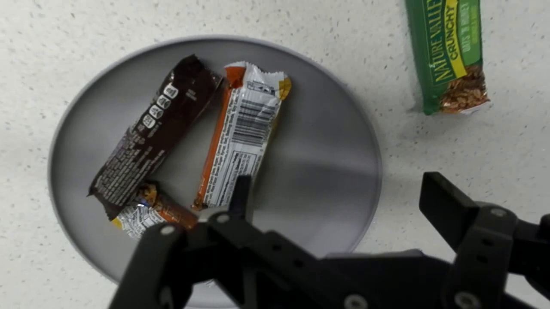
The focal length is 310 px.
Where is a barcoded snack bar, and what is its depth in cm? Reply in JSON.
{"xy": [245, 133], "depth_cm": 22.0}
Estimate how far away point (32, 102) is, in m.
0.222
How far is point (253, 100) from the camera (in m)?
0.212
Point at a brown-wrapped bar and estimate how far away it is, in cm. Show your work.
Pixel: (155, 133)
Edge pixels: (100, 202), (205, 67)
Size in the image = √((205 − 100)² + (202 − 67)²) = 171 px
Actual size ≈ 12.6 cm
Distance = focal length × actual size / size in the image = 310 × 12.6 / 171 = 22.8 cm
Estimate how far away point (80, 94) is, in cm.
20.5
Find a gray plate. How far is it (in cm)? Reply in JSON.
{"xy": [322, 125], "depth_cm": 25.0}
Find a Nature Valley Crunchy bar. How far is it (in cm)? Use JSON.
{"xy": [451, 47], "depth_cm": 21.6}
